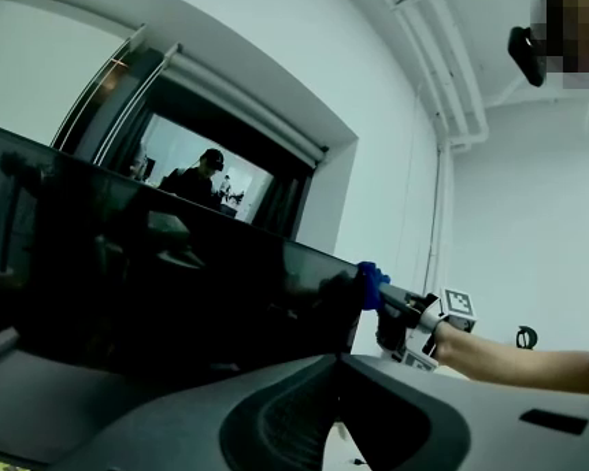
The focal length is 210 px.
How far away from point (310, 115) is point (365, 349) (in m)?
1.004

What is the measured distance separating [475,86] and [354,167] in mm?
1373

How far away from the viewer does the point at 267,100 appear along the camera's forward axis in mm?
715

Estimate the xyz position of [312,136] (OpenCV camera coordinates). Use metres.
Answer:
(0.067, -0.425, 0.847)

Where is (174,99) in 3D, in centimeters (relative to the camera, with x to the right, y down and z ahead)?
(-44.2, -48.5, 64.9)

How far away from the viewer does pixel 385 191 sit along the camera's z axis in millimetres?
904

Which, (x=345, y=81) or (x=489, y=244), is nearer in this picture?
(x=345, y=81)

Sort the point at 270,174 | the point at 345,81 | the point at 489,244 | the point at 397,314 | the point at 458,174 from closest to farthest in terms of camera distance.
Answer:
the point at 397,314, the point at 345,81, the point at 270,174, the point at 489,244, the point at 458,174

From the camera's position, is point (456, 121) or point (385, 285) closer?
point (385, 285)

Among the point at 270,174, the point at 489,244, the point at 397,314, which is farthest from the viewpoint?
the point at 489,244

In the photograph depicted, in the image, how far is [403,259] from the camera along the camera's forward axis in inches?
40.65

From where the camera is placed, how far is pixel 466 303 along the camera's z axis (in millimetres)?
254

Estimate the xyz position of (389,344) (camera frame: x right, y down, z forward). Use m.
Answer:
(0.156, 0.185, 0.292)

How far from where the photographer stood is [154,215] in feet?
0.629

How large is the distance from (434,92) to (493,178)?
36.81 inches

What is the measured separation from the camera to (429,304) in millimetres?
269

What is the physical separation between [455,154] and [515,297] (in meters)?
1.511

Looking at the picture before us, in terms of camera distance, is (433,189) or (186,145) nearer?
(186,145)

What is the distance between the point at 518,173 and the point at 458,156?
623 millimetres

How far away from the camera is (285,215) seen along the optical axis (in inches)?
35.90

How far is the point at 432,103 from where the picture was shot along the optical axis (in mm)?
1369

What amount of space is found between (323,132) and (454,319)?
2.634 ft

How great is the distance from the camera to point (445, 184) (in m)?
1.409
